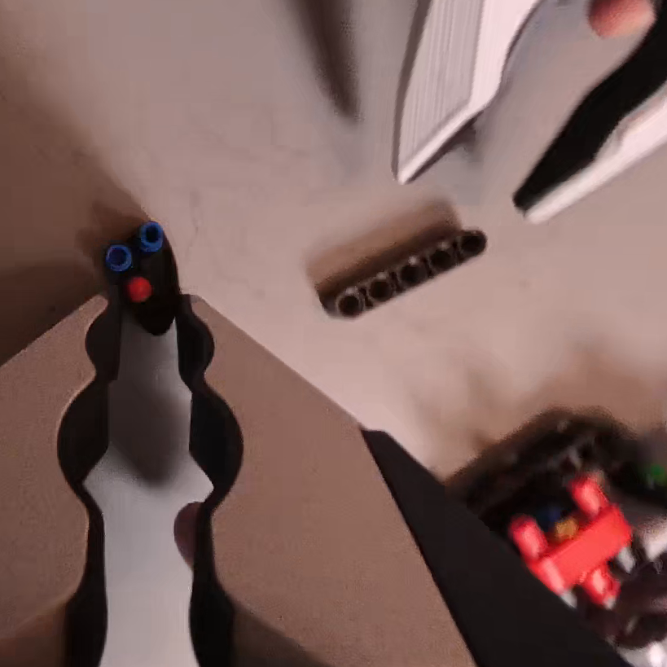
> Measure the straight-line distance from the surface at 486,67 to the surface at 427,120.
Roughly 1.4 centimetres in a straight line.
> Say the depth of the surface at 397,354.
17.2 centimetres from the camera.
> Give me the range from the camera to the surface at 226,515.
Close to 7.9 centimetres.
